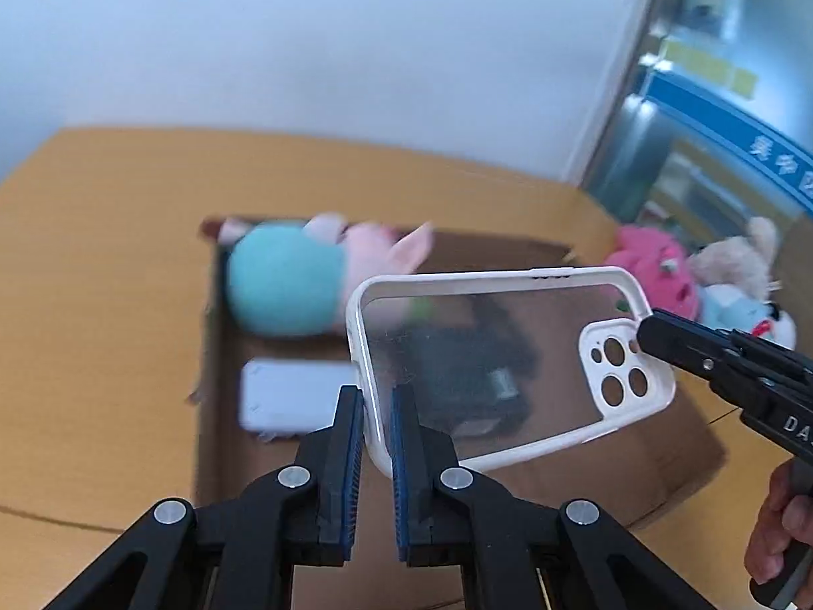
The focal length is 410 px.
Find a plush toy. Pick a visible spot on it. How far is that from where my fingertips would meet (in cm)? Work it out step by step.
Where the fingertips would meet: pixel (380, 394), depth ≈ 13.1 cm
Plush toy: pixel (293, 279), depth ≈ 31.6 cm
Ahead = object depth - fingertip depth = 31.6 - 13.1 = 18.5 cm
Right of the fingertips ≈ -6.8 cm
Down from the fingertips ≈ -4.1 cm
Distance = sqrt(ahead^2 + right^2 + down^2) = sqrt(18.5^2 + (-6.8)^2 + (-4.1)^2) = 20.1 cm
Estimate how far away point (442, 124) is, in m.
0.904
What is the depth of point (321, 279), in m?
0.326
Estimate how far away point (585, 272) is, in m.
0.173
